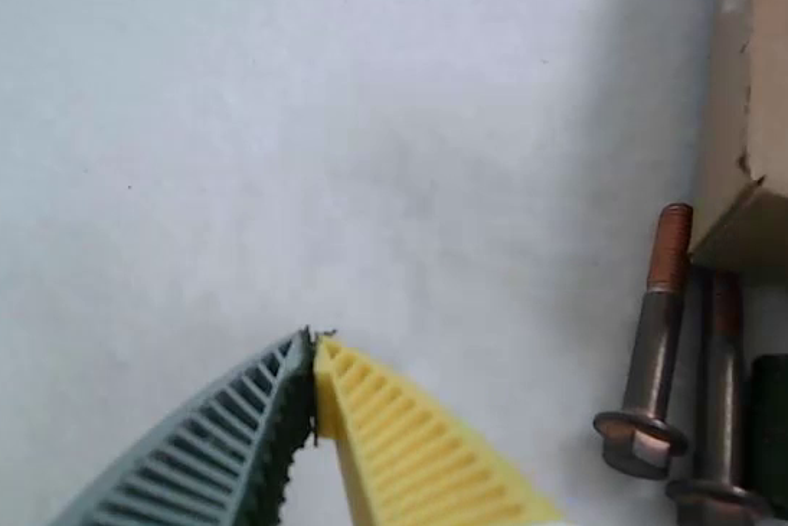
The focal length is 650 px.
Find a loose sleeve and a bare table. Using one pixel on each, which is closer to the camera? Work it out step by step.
Loose sleeve: pixel (782, 437), depth ~ 14.1 cm
Bare table: pixel (176, 91), depth ~ 23.5 cm
Compare the depths: 14.1 < 23.5
Closer to the camera: loose sleeve
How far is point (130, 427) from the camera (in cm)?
18.1
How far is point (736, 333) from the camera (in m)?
0.16
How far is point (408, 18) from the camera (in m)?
0.23
